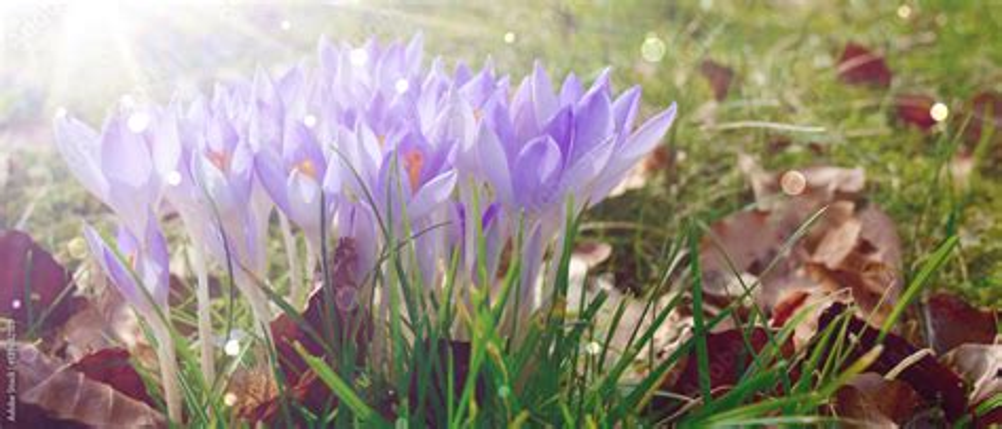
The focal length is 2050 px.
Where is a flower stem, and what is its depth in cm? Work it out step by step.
Location: (203, 313)
Endpoints: (197, 246), (210, 381)
Size in the image = √((210 - 197)² + (381 - 246)²) = 136 px
Actual size ≈ 4.7 cm
Distance from the camera = focal length × actual size / size in the image = 2050 × 4.7 / 136 = 70.8 cm
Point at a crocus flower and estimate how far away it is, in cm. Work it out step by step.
Location: (115, 163)
Endpoints: (66, 115), (153, 216)
Size in the image = √((153 - 66)² + (216 - 115)²) = 133 px
Actual size ≈ 4.4 cm
Distance from the camera = focal length × actual size / size in the image = 2050 × 4.4 / 133 = 67.8 cm
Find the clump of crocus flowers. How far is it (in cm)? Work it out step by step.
Location: (351, 176)
Endpoints: (85, 231), (669, 125)
Size in the image = √((669 - 85)² + (231 - 125)²) = 594 px
Actual size ≈ 19.9 cm
Distance from the camera = focal length × actual size / size in the image = 2050 × 19.9 / 594 = 68.7 cm
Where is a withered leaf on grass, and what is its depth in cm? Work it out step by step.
Location: (817, 252)
Endpoints: (702, 241), (899, 241)
Size in the image = 899 - 702 = 197 px
Actual size ≈ 9.0 cm
Distance from the camera = focal length × actual size / size in the image = 2050 × 9.0 / 197 = 93.7 cm
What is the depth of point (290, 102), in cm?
71.8
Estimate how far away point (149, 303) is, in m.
0.688
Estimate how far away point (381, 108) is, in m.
0.697
